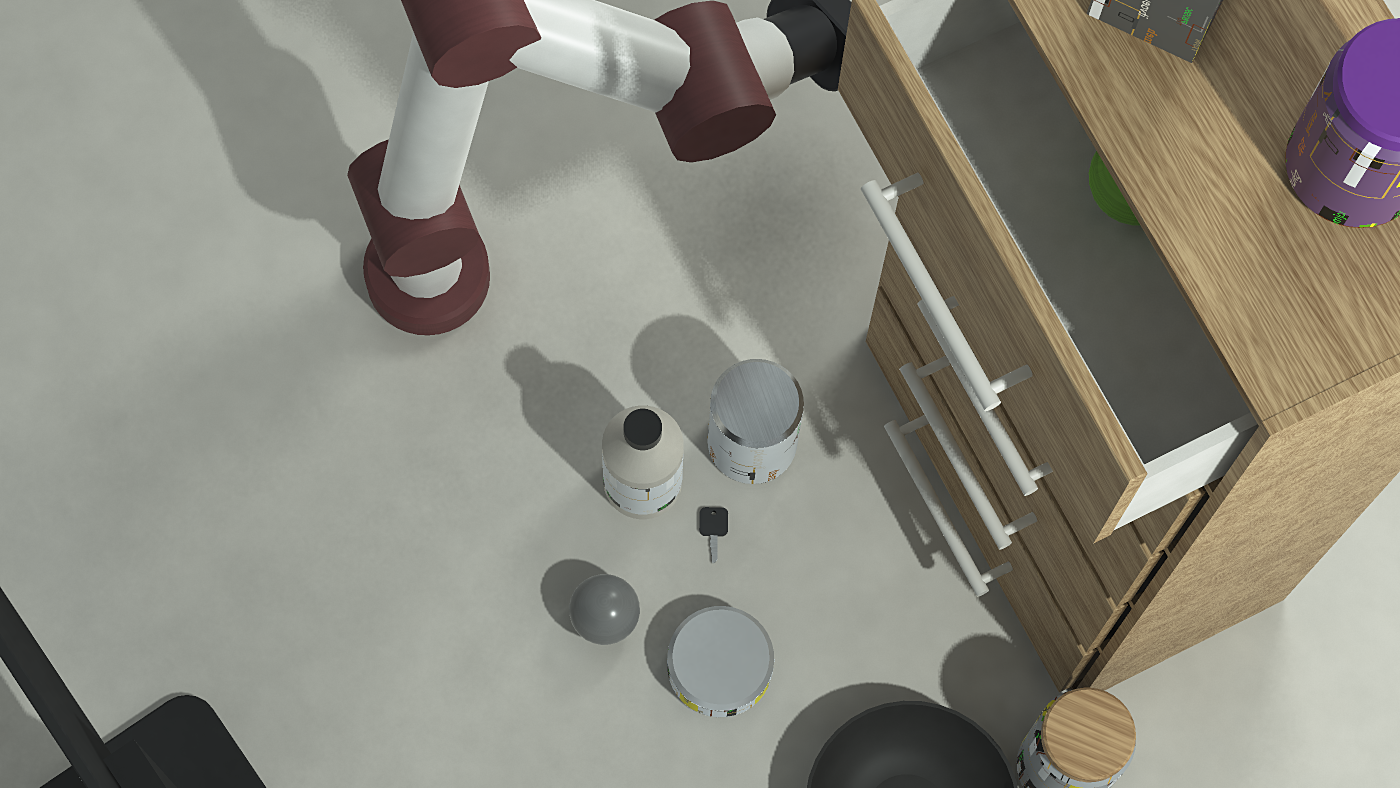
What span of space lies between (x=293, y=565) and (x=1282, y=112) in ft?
3.22

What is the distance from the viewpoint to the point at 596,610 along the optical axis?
2.21 metres

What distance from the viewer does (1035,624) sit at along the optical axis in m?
2.22

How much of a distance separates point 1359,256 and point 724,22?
55.2 centimetres

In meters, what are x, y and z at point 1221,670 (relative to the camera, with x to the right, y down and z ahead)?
(0.421, 0.223, 2.264)

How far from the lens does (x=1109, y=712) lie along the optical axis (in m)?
2.11

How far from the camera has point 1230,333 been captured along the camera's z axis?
158.1cm

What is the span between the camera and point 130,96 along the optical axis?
2402mm

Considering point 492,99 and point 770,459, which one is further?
point 492,99

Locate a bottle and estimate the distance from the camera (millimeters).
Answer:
[642,462], 2181 millimeters

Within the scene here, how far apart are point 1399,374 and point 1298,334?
62mm

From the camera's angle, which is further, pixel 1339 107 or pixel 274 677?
pixel 274 677

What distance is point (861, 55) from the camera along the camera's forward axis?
169.0 centimetres

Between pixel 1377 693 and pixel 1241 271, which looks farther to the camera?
pixel 1377 693

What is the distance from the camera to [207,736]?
2221 mm

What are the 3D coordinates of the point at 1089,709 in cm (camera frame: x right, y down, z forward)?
(29.3, 23.8, 211.0)

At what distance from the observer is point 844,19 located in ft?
6.81

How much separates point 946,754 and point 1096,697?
163 millimetres

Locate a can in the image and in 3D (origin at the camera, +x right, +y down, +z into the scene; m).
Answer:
(720,661), at (0.016, 0.212, 2.223)
